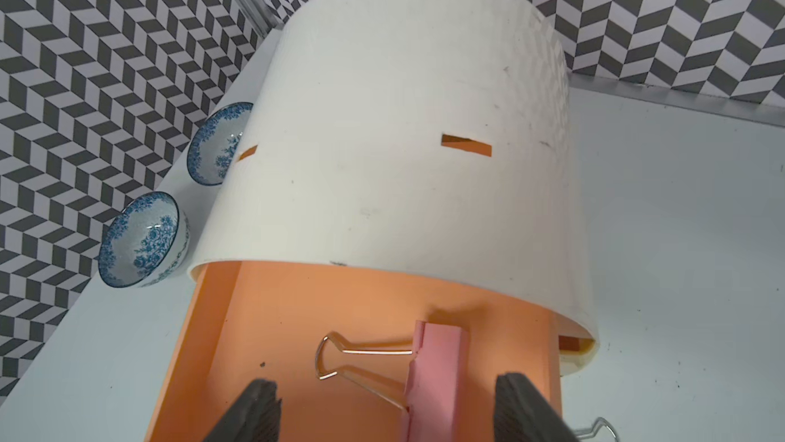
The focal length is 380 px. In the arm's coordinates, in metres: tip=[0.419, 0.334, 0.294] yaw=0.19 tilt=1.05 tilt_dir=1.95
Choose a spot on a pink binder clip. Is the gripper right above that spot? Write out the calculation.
Pink binder clip: pixel (426, 403)
Where the gripper would land: (427, 405)
Error right in the image ~ -0.001 m
Error up in the image ~ 0.000 m
Image right, in the arm's axes = (cos(yaw), sin(yaw)) = (cos(0.19), sin(0.19)) = (0.982, 0.189)
Image up, in the arm's axes = (-sin(yaw), cos(yaw)) = (-0.189, 0.982)
Move = error right * image right + error up * image up = -0.001 * (0.982, 0.189) + 0.000 * (-0.189, 0.982) = (-0.001, 0.000) m
Goal = tip + move = (0.419, 0.334) + (-0.001, 0.000) = (0.418, 0.334) m
Distance to move = sqrt((-0.001)**2 + 0.000**2) = 0.001 m
Lined up (within 0.02 m)? 0.001 < 0.02, so yes
